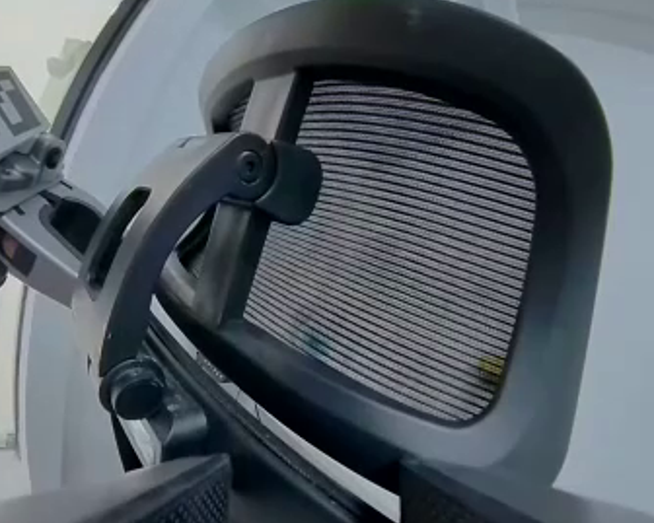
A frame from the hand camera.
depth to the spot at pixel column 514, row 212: 97mm
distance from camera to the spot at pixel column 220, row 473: 71mm
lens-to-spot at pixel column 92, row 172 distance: 491mm
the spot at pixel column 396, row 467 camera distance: 75mm
